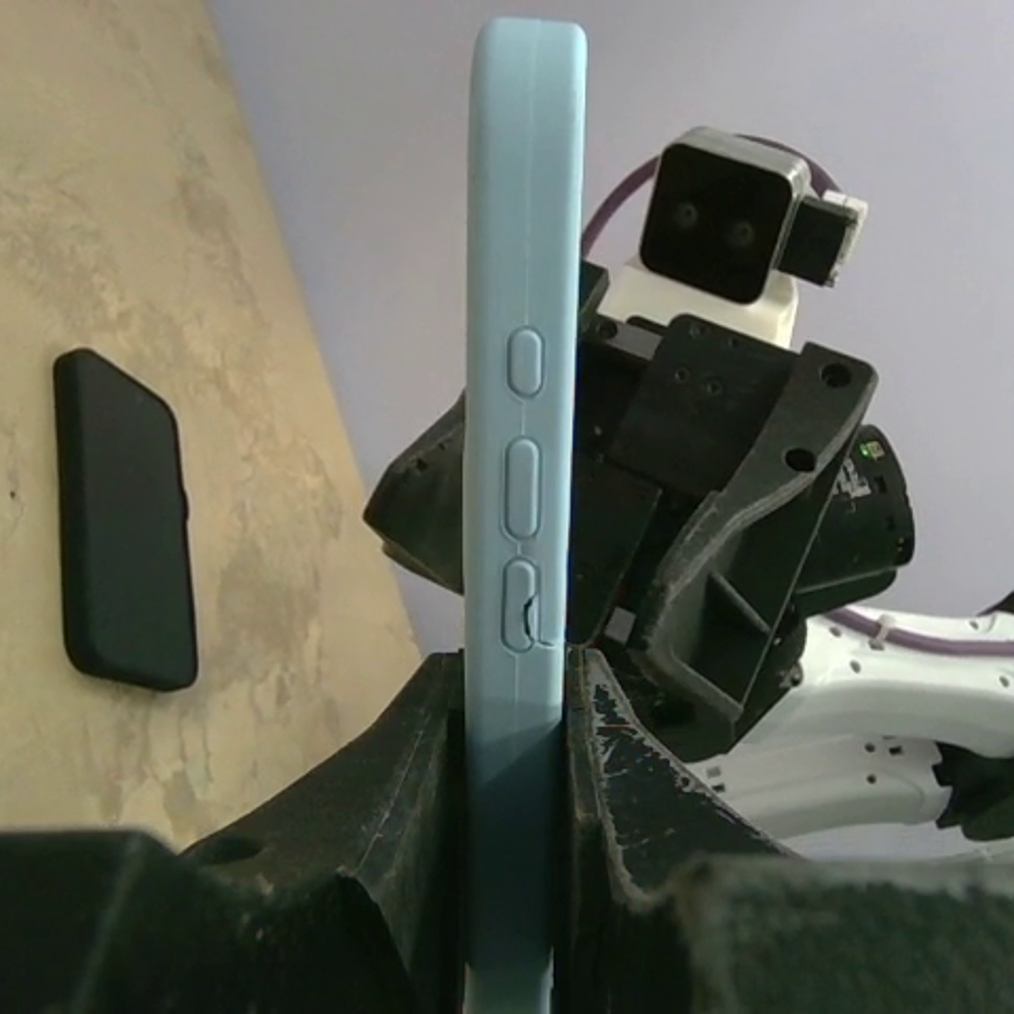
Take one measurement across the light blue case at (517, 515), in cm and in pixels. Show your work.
Actual size ~ 1.1 cm
Edges: (466, 514), (567, 517)
Apparent size = sqrt((567 - 466)**2 + (517 - 514)**2) = 101 px
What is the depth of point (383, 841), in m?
0.073
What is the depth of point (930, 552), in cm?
78.5
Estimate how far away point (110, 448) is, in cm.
39.8
